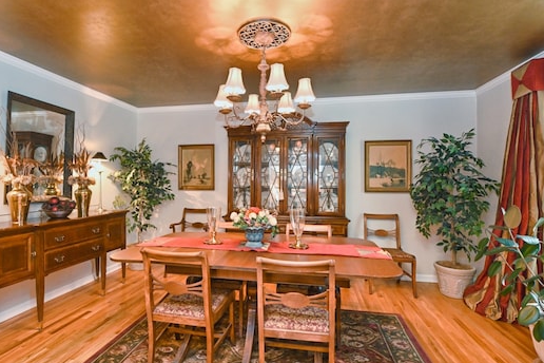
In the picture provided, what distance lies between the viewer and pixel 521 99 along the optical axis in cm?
291

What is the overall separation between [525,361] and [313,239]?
1752 millimetres

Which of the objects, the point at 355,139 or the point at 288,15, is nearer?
the point at 288,15

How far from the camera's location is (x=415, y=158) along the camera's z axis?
4.01 meters

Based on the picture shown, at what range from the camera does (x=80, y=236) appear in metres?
2.93

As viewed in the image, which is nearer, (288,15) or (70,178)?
(288,15)

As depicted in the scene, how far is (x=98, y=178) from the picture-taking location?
393 cm

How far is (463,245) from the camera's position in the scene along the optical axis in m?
3.48

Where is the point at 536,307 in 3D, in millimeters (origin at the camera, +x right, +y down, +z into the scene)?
(1621, 776, 1831)

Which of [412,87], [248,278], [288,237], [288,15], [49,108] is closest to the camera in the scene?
[248,278]

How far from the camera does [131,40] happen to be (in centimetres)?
248

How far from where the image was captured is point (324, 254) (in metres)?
2.07

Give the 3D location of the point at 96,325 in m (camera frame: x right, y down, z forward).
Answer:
(-1.59, 1.31, 2.61)

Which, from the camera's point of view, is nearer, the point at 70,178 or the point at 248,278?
the point at 248,278

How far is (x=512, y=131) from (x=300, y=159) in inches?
88.1

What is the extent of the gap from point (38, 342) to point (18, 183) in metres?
1.34

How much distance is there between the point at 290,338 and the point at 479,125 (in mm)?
3663

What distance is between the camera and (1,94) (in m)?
2.72

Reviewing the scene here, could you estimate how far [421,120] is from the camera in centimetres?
400

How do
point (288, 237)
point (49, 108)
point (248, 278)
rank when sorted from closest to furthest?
point (248, 278) < point (288, 237) < point (49, 108)

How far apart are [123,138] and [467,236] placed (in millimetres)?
4946

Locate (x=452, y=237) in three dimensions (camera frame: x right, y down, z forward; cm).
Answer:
(204, 64, 336)

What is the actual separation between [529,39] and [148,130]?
15.3 feet
